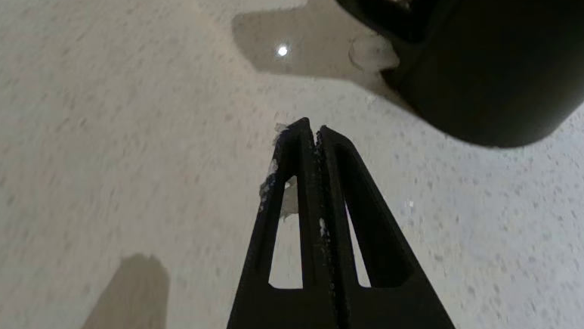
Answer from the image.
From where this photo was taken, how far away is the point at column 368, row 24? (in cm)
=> 26.8 cm
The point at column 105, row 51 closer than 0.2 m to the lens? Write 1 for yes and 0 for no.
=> 0
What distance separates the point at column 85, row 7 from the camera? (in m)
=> 0.303 m
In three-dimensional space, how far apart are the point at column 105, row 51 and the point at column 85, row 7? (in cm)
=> 3.8 cm
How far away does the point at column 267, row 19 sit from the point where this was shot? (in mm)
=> 328 mm
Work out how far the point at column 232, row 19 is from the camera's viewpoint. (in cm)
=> 32.2 cm
